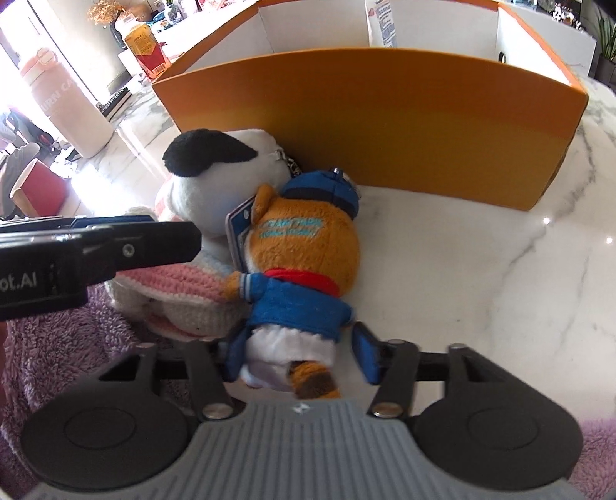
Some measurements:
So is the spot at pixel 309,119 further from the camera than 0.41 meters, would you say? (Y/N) N
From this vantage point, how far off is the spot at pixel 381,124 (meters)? The camera is 0.158 meters from the spot at pixel 381,124.
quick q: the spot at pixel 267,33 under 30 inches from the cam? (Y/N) Y
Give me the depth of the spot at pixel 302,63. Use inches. It's 5.3 inches away.
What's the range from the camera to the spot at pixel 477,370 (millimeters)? That's 73 millimeters.
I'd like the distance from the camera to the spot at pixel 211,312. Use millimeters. 157 millimeters from the camera.
